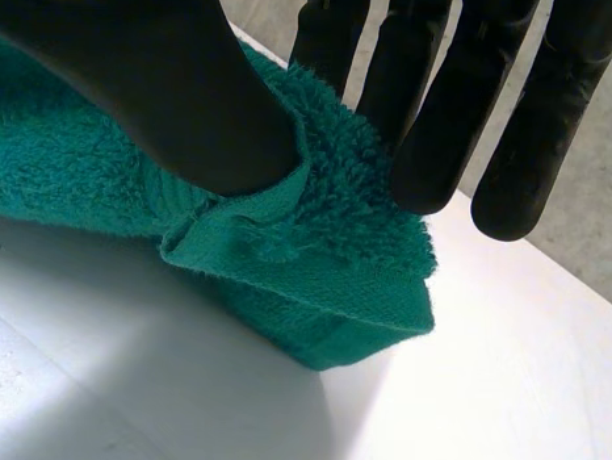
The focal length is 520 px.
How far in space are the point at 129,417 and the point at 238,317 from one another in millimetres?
73

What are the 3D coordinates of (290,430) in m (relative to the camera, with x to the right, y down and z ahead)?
(-0.006, 0.081, 0.210)

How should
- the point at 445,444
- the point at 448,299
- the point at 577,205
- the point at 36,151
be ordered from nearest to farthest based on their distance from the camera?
the point at 36,151
the point at 445,444
the point at 448,299
the point at 577,205

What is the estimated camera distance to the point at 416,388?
0.899 feet

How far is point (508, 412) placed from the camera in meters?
0.302

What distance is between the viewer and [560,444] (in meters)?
0.304

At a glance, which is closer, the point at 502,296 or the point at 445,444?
the point at 445,444

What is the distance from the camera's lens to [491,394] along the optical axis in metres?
0.308

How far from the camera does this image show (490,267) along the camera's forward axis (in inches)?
19.10

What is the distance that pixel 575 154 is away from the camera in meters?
0.593

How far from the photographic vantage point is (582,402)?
365 mm

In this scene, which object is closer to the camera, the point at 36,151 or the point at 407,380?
the point at 36,151

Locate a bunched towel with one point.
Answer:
[313, 270]

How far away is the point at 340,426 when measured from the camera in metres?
0.225

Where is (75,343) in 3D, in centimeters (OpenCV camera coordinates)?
(-8.3, 4.1, 19.3)

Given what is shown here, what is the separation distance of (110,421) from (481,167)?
0.561 meters

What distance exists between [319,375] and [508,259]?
0.361 metres

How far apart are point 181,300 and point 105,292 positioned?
0.033 m
